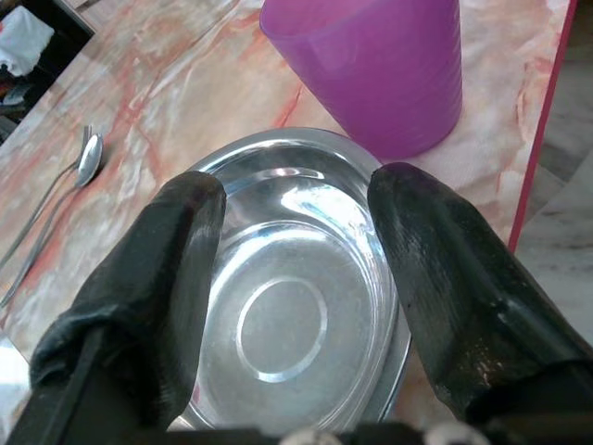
Which of the spot at [212, 352] or the spot at [125, 215] is the shorter distance from the camera?
The spot at [212, 352] is in front.
Depth reading at the spot at [138, 90]?
About 0.491 m.
Which is the more faraway one, the spot at [430, 177] or the spot at [156, 103]?
I think the spot at [156, 103].
Find the depth of the spot at [519, 119].
Looks like 0.155 m.
